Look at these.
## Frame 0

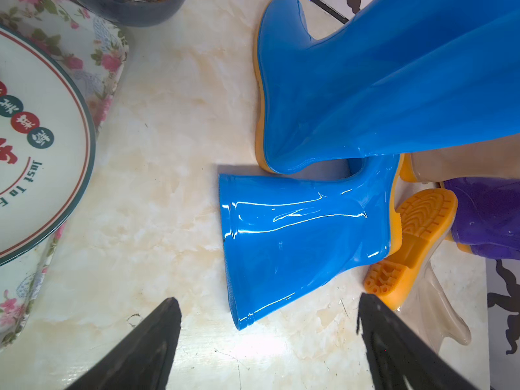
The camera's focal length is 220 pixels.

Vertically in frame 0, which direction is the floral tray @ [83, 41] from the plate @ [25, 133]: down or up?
up

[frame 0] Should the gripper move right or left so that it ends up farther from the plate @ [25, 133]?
right

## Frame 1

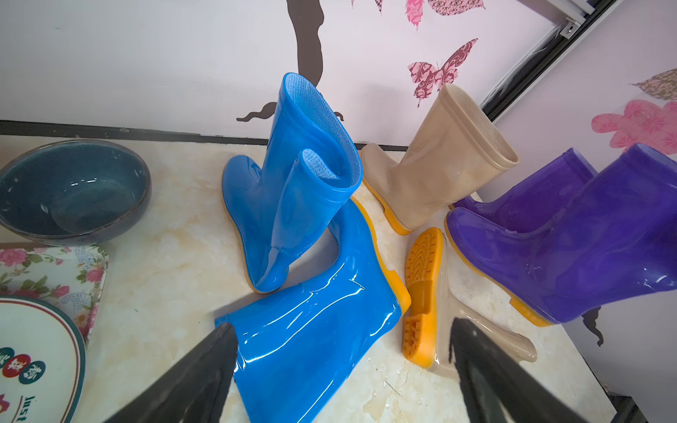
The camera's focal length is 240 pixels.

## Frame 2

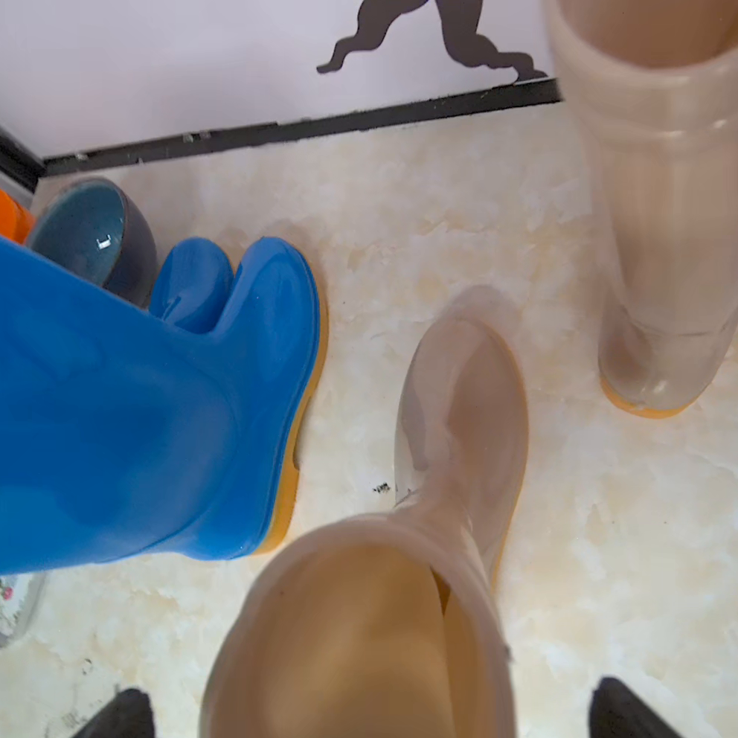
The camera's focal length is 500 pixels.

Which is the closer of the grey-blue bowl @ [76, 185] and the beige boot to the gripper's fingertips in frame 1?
the beige boot

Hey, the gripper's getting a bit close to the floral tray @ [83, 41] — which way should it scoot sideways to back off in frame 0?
right

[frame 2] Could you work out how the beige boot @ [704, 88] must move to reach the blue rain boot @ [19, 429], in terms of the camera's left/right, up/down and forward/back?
left: 0.19m, down: 0.05m, forward: 0.11m

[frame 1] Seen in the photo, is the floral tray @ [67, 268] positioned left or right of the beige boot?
left

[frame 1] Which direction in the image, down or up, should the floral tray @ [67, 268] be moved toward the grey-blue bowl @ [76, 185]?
up

